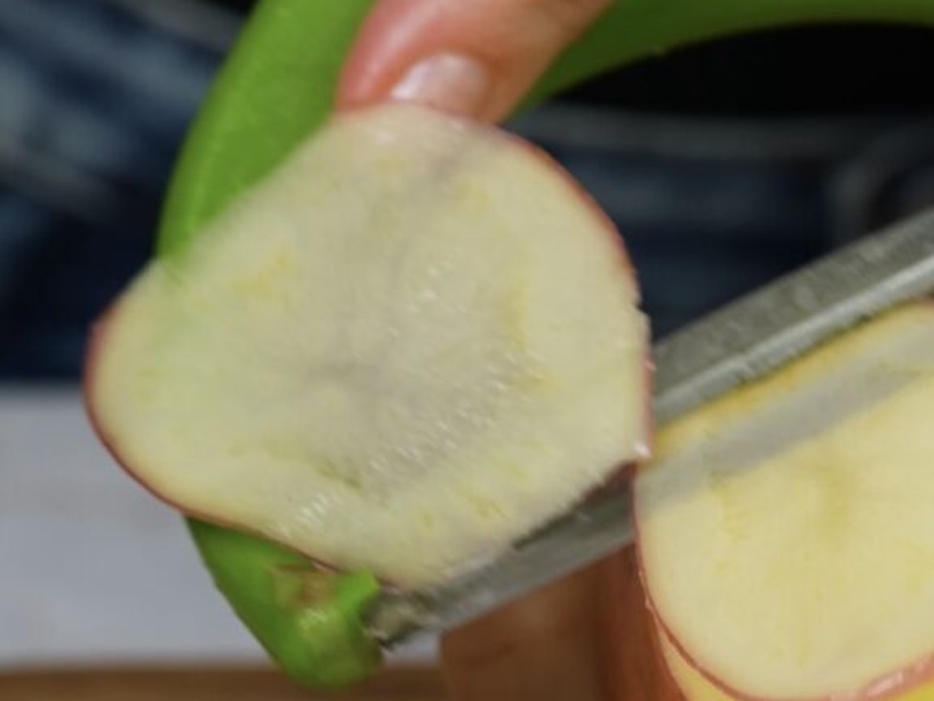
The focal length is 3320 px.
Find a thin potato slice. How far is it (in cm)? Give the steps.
Location: (386, 352)
Opposite edges: (91, 407), (633, 303)
Apparent span = sqrt((633 - 91)^2 + (407 - 303)^2) = 552 px
Physical span: about 5.4 cm
Distance = focal length * physical span / apparent span = 3320 * 5.4 / 552 = 32.5 cm
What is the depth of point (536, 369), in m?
0.320
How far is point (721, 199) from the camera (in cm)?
56.3
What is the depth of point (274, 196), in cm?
32.6
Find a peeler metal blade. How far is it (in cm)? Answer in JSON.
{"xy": [883, 288], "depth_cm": 33.0}
